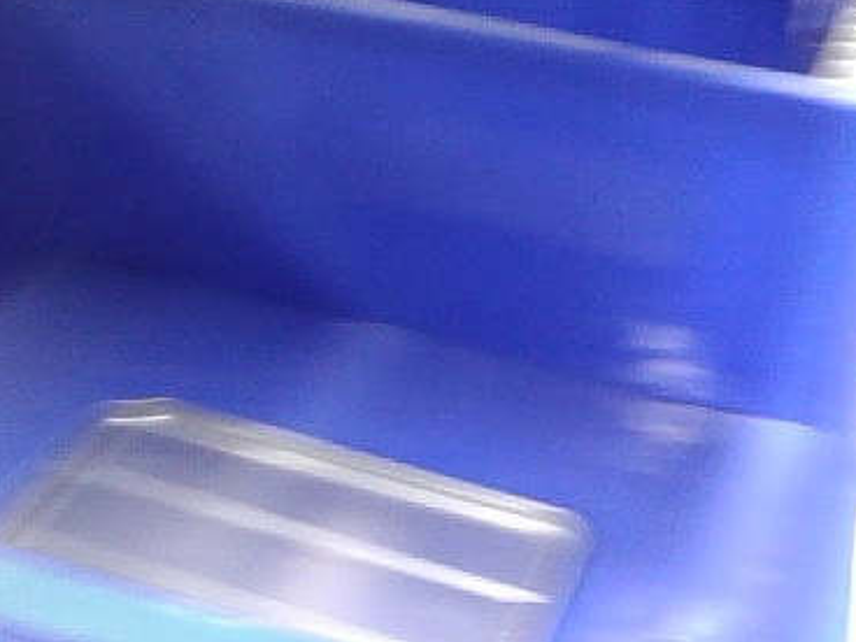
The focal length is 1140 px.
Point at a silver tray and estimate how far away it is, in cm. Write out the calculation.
Pixel: (294, 533)
Edge pixels: (59, 464), (562, 607)
Apparent size = √((562 − 59)² + (607 − 464)²) = 523 px
True size ≈ 24.1 cm
Distance = focal length × true size ÷ apparent size = 1140 × 24.1 ÷ 523 = 52.5 cm
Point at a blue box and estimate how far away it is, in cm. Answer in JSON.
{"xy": [491, 161], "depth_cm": 52.4}
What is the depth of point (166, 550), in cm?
49.1
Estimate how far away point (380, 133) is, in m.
0.53
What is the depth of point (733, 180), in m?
0.49
